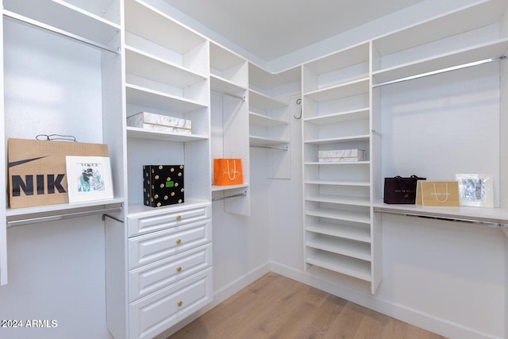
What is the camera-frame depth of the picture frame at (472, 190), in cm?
166.2
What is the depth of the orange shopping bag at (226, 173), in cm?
199.1
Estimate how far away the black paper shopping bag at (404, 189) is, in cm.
180.9
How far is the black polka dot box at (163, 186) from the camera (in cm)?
157.8
